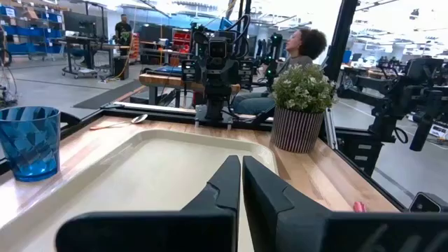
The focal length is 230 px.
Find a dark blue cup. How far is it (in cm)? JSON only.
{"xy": [30, 129], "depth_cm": 35.5}
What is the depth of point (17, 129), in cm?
34.7
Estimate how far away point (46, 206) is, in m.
0.307
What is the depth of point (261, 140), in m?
0.672
